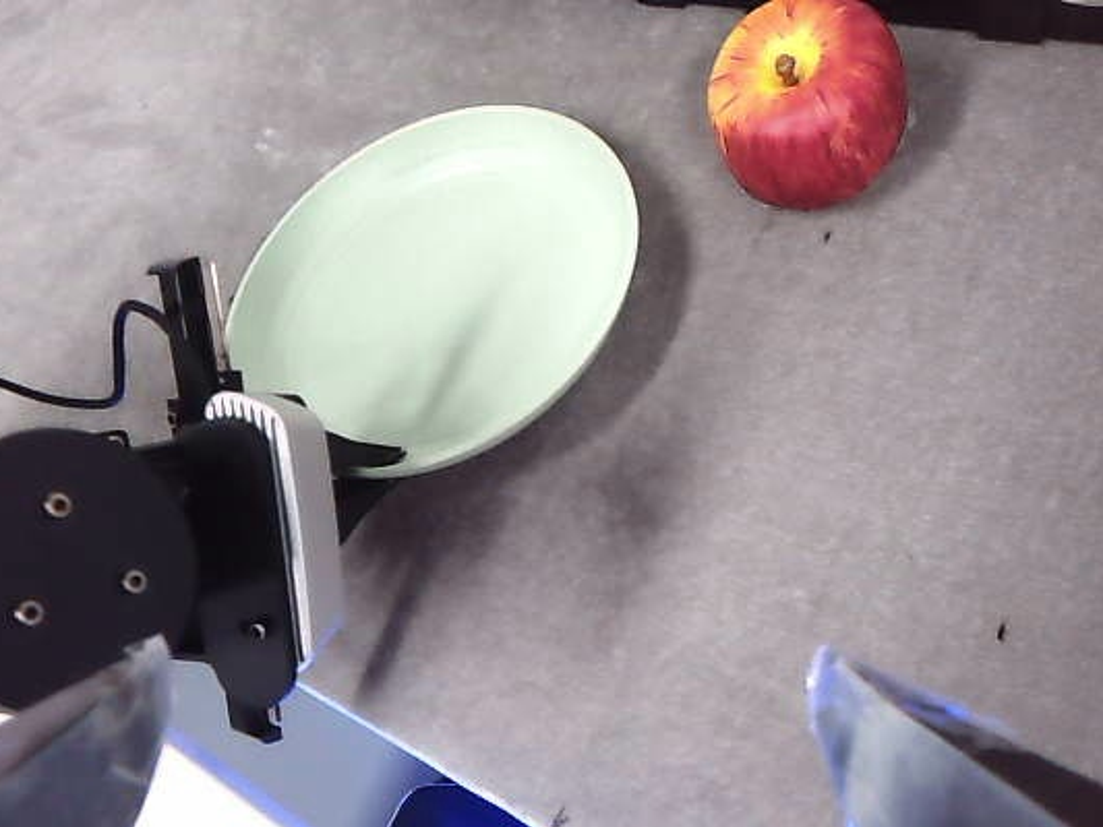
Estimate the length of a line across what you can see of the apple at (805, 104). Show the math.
True size ≈ 6.8 cm
Endpoints: (708, 104), (905, 104)
Size in the image = 905 − 708 = 197 px
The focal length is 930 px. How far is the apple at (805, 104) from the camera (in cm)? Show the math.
Depth = focal length × true size / size in the image = 930 × 6.8 / 197 = 32.1 cm
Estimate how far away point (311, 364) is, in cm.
46.4
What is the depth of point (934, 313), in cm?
34.7
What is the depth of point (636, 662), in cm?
34.9
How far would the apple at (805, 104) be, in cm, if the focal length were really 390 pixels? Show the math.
Depth = focal length × true size / size in the image = 390 × 6.8 / 197 = 13.5 cm
